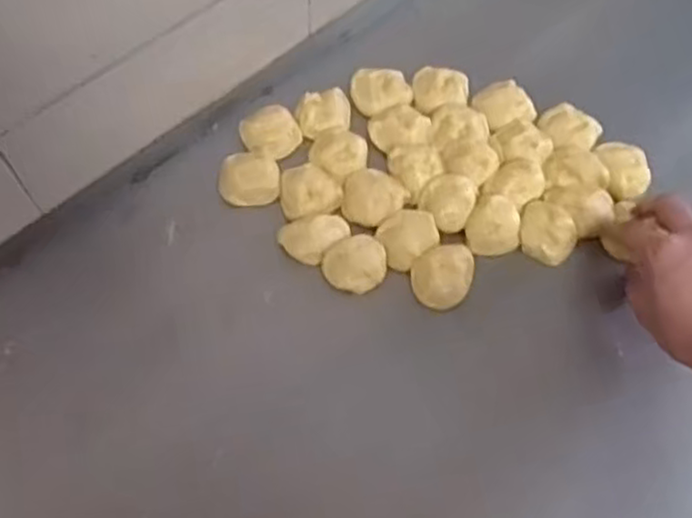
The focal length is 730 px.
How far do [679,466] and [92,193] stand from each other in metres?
0.535

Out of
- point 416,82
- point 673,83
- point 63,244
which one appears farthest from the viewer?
point 673,83

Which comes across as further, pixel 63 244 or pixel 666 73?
pixel 666 73

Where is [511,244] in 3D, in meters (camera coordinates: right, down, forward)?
(0.140, -0.013, 0.623)

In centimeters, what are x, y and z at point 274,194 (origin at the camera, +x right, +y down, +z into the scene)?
(-6.3, -5.7, 64.3)

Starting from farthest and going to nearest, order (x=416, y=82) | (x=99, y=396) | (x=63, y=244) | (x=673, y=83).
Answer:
(x=673, y=83)
(x=416, y=82)
(x=63, y=244)
(x=99, y=396)

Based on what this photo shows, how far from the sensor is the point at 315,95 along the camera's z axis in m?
0.684

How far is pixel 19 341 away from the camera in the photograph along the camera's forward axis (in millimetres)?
593

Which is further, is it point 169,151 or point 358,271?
point 169,151

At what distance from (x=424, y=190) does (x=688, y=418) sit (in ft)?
0.909

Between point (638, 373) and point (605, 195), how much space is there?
0.150m

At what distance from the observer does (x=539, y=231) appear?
2.025 feet

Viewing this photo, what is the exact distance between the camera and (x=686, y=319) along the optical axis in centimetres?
49.7

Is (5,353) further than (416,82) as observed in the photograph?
No

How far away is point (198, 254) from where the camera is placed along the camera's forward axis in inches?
24.79

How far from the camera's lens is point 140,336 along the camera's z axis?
1.973 ft

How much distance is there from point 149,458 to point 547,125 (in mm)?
447

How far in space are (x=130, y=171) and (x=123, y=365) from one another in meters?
0.182

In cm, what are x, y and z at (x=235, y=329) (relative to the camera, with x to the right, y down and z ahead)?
(-9.1, 5.8, 60.2)

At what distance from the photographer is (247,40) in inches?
25.09

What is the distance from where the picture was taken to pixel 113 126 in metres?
0.604

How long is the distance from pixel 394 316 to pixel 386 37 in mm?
324

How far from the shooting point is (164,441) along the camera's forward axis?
55.6cm
